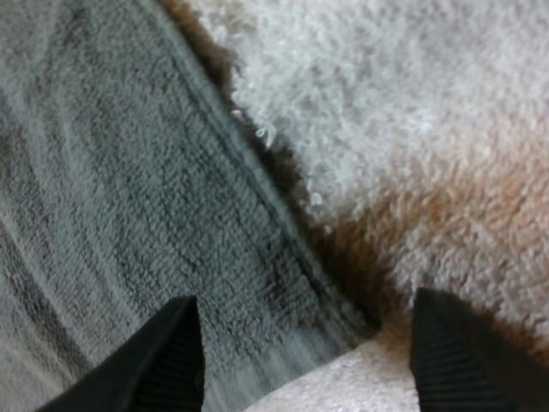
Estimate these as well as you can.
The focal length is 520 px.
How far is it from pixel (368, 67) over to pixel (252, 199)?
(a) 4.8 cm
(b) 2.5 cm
a
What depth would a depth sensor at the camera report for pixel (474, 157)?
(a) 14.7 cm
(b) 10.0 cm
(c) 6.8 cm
b
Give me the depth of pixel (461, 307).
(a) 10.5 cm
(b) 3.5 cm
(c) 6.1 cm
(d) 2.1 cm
a
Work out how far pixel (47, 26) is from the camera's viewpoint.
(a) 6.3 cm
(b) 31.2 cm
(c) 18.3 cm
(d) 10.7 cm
c
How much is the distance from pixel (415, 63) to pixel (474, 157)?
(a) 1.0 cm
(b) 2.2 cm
b
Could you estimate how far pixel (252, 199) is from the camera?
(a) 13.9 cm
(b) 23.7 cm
a
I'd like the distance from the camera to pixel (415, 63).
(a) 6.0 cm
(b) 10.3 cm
b
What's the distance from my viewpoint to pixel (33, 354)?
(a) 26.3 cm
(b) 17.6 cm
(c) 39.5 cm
a
